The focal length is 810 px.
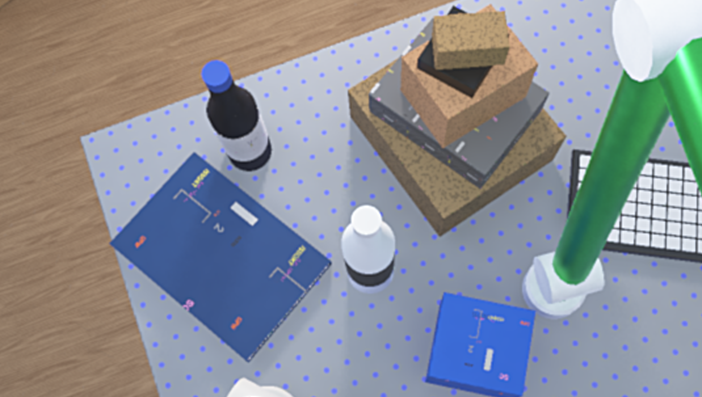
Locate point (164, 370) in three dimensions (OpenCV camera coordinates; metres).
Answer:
(-0.233, 0.215, 1.009)

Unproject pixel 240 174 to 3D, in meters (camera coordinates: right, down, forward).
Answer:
(-0.147, -0.032, 1.085)

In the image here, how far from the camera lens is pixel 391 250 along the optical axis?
897 mm

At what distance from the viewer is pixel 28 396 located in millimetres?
1611

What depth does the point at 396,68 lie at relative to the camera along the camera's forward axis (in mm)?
971

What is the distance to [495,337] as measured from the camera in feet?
3.02

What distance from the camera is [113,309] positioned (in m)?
1.66

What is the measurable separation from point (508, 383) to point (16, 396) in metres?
1.12

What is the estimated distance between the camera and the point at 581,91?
3.616 ft

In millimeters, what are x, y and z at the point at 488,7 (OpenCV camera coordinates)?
(152, -211, 895)

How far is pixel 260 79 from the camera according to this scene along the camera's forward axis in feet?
3.70

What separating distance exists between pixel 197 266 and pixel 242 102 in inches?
9.07

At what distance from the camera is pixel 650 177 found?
3.421ft

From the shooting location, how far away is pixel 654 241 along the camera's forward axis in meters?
1.02

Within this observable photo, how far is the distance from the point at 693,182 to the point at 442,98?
0.39m
